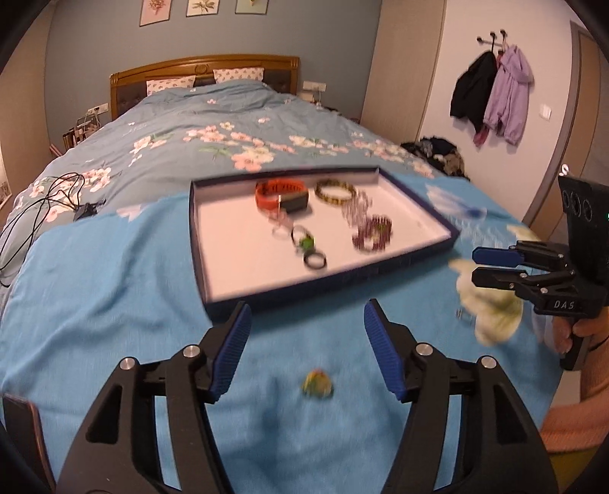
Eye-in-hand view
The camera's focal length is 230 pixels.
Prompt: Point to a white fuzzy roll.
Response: Not visible.

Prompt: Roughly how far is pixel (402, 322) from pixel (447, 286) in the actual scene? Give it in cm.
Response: 8.3 centimetres.

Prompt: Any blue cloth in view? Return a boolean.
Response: True

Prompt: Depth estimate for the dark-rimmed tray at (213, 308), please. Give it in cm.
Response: 14.6 centimetres.

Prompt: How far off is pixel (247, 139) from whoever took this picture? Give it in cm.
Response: 71.7 centimetres.

